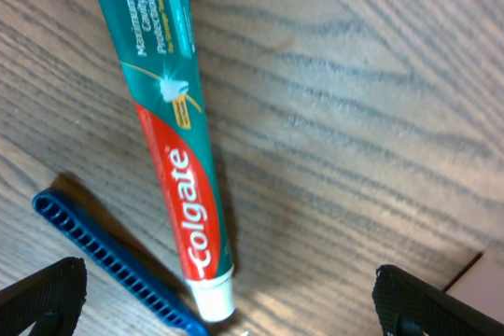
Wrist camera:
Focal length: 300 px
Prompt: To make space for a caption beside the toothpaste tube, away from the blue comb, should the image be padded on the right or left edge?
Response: right

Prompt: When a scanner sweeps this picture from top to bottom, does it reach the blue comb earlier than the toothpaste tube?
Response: no

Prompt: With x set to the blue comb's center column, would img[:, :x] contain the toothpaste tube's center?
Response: no

